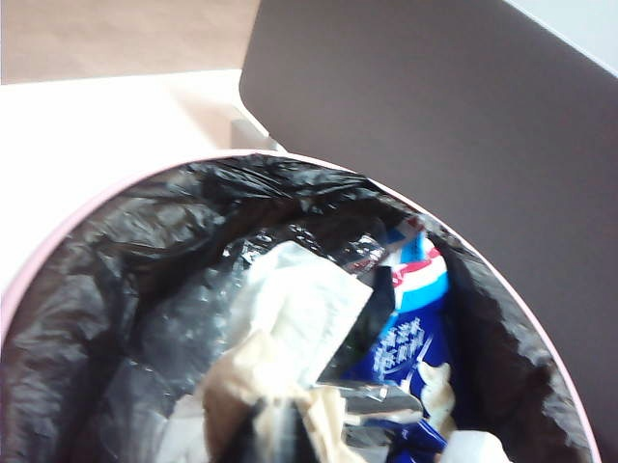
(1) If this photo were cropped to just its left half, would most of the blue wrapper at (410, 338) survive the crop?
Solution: No.
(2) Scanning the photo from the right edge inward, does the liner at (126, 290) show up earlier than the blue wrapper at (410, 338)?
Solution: No.
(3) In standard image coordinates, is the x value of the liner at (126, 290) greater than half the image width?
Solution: No.
